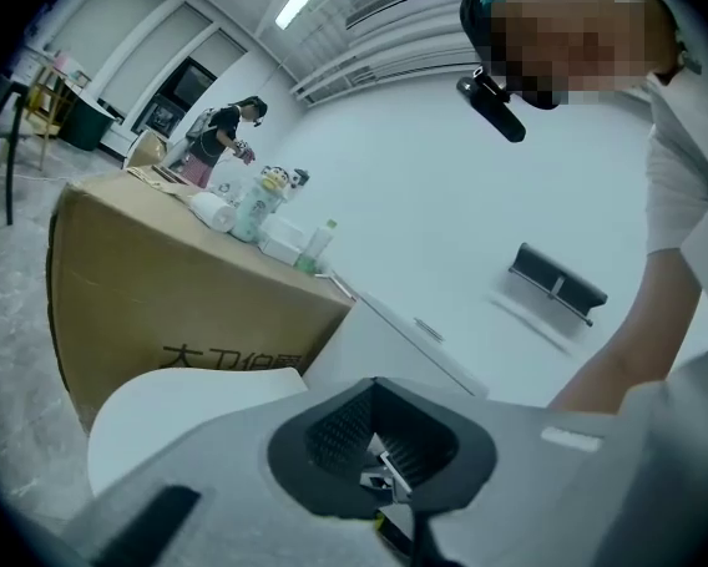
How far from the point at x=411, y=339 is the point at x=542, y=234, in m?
approximately 0.586m

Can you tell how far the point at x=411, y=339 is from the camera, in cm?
approximately 35.8cm

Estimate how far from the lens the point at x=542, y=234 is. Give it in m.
approximately 0.443m

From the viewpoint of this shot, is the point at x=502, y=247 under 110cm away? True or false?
true

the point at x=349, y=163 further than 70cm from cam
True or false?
true

